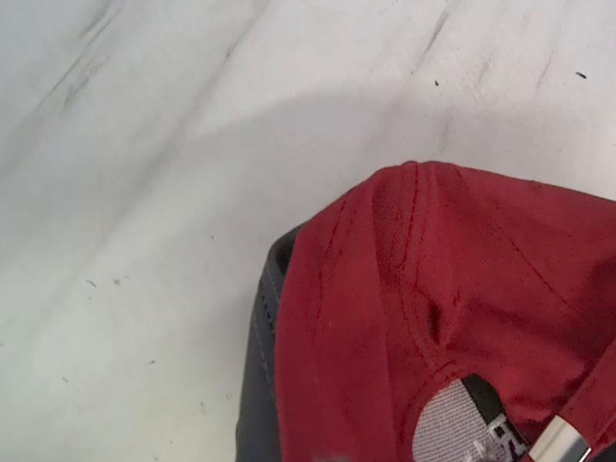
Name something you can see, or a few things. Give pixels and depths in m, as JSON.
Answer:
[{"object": "red strap", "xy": [612, 379], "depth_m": 0.194}]

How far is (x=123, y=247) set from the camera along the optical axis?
25.7 cm

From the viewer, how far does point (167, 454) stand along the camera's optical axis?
239mm

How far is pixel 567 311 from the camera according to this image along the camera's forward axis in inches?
8.47

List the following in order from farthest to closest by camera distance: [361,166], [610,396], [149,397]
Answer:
1. [361,166]
2. [149,397]
3. [610,396]

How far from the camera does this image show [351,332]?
178 millimetres

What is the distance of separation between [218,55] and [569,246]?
196 millimetres

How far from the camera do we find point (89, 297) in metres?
0.251

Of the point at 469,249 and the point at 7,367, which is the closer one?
the point at 469,249

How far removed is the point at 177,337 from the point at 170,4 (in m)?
0.159

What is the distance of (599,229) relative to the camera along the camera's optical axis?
20.2cm

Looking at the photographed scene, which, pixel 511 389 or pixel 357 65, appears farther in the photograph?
pixel 357 65

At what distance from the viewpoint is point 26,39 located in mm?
275

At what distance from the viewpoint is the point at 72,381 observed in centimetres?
24.4

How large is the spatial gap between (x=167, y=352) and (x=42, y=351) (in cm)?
4.8

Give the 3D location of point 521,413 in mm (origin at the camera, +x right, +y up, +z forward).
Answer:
(91, -73, 211)

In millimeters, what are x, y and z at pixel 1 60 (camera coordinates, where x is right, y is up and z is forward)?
(-137, 75, 272)

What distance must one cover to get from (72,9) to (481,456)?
0.898ft
